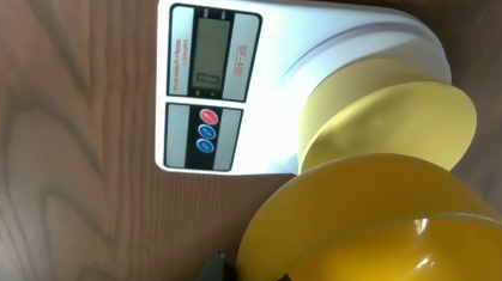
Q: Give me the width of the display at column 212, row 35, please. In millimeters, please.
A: 19 mm.
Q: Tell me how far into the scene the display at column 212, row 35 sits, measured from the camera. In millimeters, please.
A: 242 mm.
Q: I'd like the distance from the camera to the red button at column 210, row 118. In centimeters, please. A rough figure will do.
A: 29 cm.
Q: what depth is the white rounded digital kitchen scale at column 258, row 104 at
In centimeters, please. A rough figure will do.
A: 28 cm.
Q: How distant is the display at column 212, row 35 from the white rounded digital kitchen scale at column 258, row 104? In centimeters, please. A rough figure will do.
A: 6 cm.
